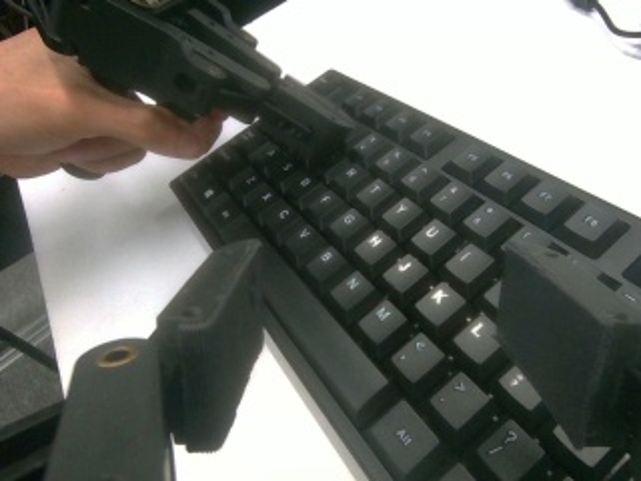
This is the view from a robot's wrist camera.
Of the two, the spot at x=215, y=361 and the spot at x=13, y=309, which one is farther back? spot at x=13, y=309
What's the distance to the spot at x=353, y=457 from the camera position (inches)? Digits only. 5.8
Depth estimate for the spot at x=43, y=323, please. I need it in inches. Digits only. 47.8
